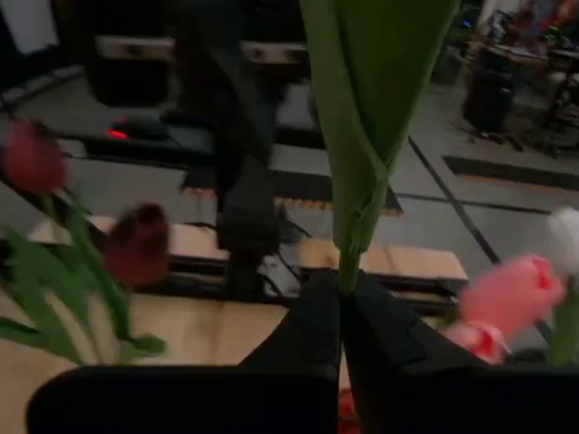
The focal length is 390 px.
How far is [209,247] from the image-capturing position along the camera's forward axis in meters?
0.664

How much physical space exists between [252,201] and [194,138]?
45.9 cm

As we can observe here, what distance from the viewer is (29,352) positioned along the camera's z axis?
0.471m

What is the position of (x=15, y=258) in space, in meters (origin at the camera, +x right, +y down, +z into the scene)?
(-0.162, 0.025, 0.235)

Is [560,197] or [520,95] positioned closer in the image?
[560,197]

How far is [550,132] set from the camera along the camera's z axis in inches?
161.14

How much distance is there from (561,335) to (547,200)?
3.260 metres

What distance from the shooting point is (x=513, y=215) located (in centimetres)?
271.6

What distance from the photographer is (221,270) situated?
0.610 metres

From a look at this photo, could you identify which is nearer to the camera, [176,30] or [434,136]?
[176,30]

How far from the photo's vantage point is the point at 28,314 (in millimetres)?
232

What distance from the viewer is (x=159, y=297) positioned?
568 mm

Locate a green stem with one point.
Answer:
(351, 194)

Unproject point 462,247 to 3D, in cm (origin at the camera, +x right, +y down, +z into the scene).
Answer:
(104.3, 18.6, 231.3)

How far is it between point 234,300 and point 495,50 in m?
4.814

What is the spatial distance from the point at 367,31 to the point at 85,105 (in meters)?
3.905

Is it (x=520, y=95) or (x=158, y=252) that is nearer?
(x=158, y=252)

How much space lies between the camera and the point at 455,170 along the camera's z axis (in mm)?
3247
